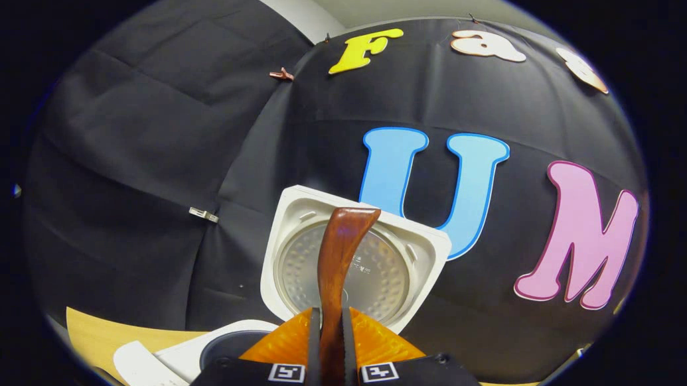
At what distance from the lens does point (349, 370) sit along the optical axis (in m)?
0.06

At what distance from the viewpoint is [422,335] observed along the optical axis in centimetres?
36.7

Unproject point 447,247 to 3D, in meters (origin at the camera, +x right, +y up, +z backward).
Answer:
(0.125, -0.070, -0.224)

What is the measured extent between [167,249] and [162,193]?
20.5 cm

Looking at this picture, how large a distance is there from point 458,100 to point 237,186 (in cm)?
72.4

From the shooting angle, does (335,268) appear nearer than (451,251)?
Yes

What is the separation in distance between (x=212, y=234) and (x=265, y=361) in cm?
70.9

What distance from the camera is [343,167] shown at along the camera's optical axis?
53.5 centimetres

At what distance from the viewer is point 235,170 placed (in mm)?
678

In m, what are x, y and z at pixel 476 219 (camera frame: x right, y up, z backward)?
(0.258, -0.051, -0.348)

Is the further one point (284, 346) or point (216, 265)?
point (216, 265)

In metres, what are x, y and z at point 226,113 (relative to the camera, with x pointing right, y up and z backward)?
(-0.397, 0.324, -0.611)

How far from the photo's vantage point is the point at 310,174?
589mm

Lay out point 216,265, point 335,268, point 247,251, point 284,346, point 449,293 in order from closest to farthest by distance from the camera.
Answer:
point 284,346 → point 335,268 → point 449,293 → point 216,265 → point 247,251

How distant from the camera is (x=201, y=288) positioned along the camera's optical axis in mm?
456

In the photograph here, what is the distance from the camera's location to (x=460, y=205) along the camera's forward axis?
37.0 cm

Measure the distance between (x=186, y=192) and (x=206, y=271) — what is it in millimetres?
295

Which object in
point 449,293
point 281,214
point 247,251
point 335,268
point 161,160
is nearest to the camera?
point 335,268

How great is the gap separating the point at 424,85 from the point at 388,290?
53.6cm

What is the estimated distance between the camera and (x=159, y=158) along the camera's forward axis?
0.42 m

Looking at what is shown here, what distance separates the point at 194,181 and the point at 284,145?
0.34 m

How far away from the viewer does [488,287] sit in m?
0.31

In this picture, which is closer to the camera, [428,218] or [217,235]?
[428,218]
